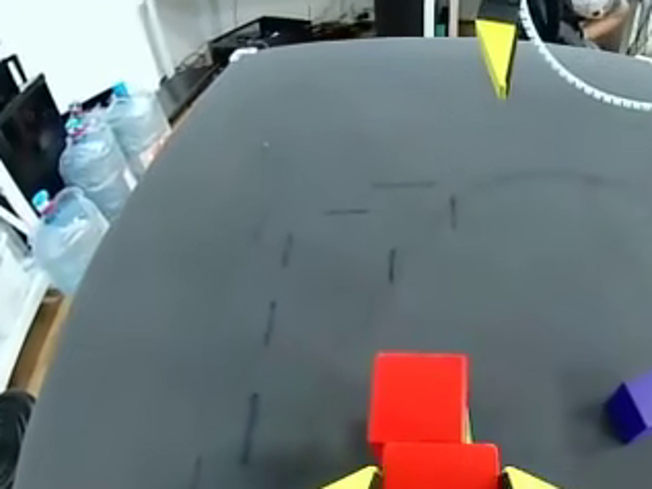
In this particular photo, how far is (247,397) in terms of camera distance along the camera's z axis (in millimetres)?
265

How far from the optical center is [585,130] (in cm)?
39.5

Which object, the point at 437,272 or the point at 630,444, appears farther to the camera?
the point at 437,272

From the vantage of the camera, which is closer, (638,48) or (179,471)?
(179,471)

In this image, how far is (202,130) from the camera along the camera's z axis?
0.517 metres

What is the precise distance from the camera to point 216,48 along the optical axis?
2457 mm

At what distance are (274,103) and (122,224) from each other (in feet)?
0.762

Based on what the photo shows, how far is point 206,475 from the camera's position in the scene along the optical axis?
23.4 centimetres

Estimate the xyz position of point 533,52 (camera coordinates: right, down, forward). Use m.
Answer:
(0.282, -0.297, 0.542)

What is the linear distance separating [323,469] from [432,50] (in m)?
0.559

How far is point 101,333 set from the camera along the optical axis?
12.95 inches

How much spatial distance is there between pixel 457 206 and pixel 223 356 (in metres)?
0.217

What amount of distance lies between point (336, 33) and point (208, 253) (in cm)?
278.5

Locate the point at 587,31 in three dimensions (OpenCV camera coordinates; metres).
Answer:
(1.175, -1.115, 1.666)

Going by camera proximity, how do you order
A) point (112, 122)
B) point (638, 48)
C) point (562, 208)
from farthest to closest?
point (638, 48)
point (112, 122)
point (562, 208)

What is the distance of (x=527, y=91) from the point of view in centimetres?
46.3

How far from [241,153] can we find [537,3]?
3.251 feet

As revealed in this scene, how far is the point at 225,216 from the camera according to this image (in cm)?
39.1

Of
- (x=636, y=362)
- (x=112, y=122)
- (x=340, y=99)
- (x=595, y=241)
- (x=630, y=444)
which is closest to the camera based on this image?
(x=630, y=444)

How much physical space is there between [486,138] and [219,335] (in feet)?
1.007

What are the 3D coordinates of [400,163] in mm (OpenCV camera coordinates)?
(66, -76, 395)

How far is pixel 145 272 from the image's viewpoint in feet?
1.200
